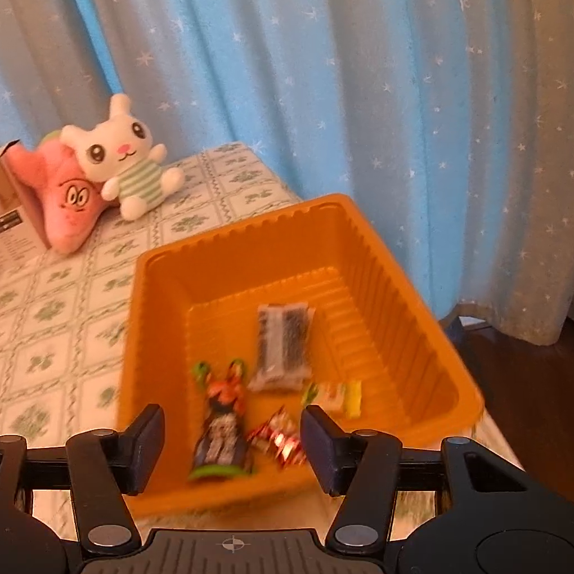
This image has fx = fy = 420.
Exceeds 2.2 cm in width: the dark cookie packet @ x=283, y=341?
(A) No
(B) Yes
(B) Yes
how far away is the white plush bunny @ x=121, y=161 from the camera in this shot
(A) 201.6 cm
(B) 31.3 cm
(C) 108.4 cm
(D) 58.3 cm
(D) 58.3 cm
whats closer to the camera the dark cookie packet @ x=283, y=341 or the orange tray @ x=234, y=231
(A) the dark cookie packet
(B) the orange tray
(A) the dark cookie packet
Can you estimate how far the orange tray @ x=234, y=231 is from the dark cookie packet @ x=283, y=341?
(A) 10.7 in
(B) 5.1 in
(B) 5.1 in
